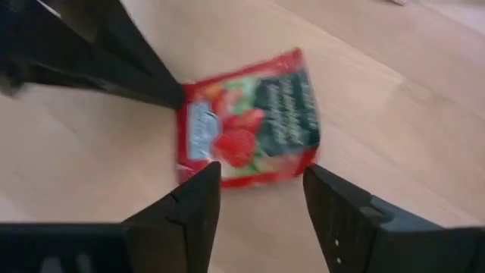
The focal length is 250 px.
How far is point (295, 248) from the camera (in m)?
0.12
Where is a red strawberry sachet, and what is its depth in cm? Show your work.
Location: (248, 120)
Endpoints: (178, 142), (315, 108)
Size in the image = sqrt((315 - 178)**2 + (142 - 108)**2) = 141 px
Physical size ~ 7.7 cm
Distance = focal length * physical size / size in the image = 250 * 7.7 / 141 = 13.7 cm
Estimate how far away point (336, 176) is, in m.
0.09
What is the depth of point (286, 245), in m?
0.12
